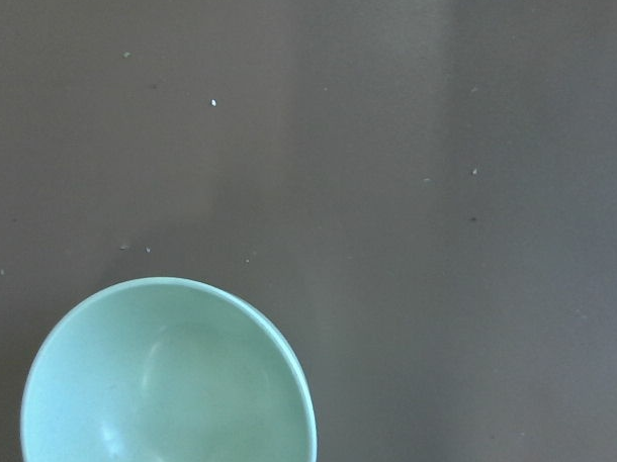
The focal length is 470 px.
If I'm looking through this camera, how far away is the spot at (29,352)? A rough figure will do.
about 278 mm
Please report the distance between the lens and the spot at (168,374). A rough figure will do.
about 260 mm
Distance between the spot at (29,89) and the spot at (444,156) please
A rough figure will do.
about 246 mm
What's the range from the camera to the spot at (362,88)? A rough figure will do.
about 250 mm
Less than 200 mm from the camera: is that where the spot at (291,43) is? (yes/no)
no
